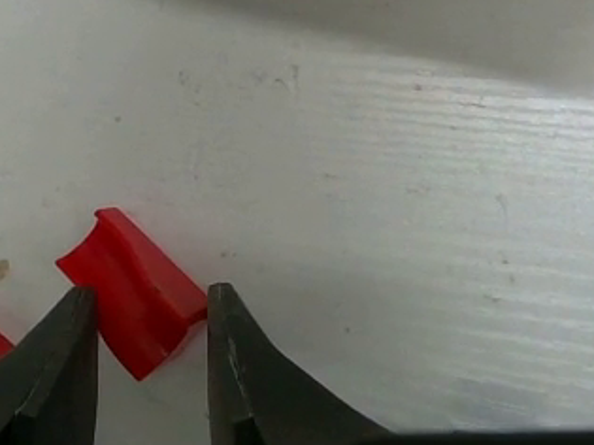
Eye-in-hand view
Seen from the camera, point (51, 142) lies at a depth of sixteen centimetres.
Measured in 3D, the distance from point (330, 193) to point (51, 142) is six centimetres.
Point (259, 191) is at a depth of sixteen centimetres.
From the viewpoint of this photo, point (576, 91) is fifteen centimetres away.
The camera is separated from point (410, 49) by fifteen centimetres.
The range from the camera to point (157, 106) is sixteen centimetres.
